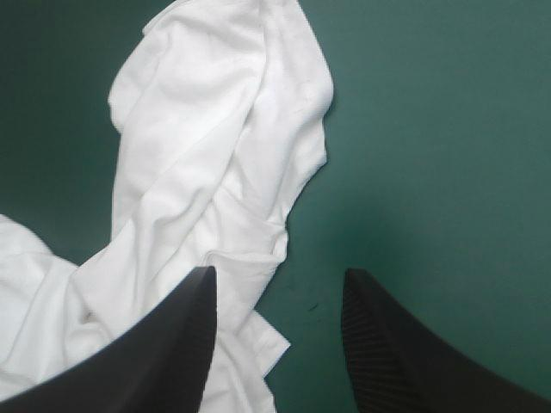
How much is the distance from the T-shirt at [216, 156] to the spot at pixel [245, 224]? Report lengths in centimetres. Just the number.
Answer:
5.6
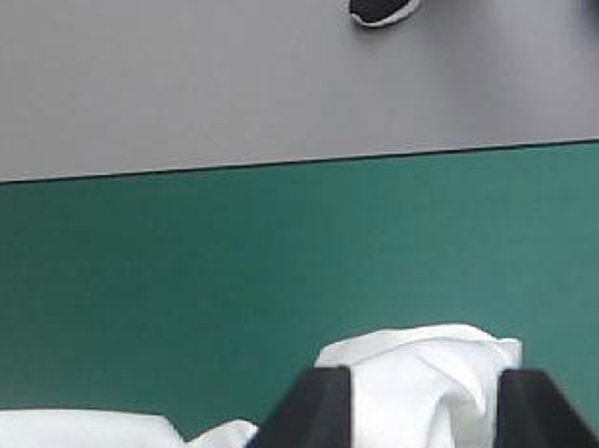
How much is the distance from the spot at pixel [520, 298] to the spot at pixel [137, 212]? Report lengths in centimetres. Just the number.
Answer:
21.0
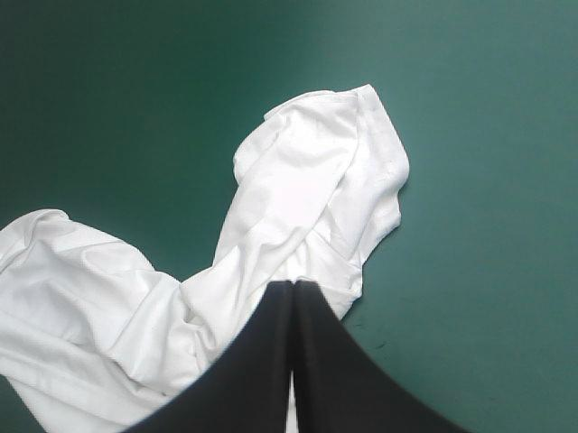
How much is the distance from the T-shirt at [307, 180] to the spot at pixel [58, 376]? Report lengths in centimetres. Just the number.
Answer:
28.6
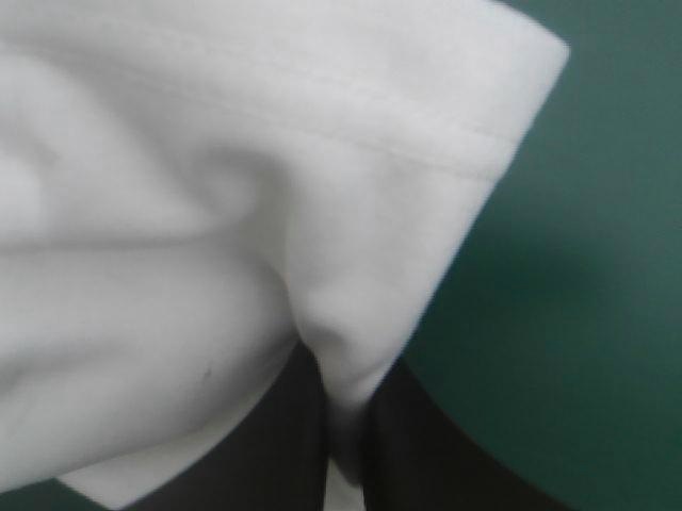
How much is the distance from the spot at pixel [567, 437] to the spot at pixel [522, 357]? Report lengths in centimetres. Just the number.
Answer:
2.6
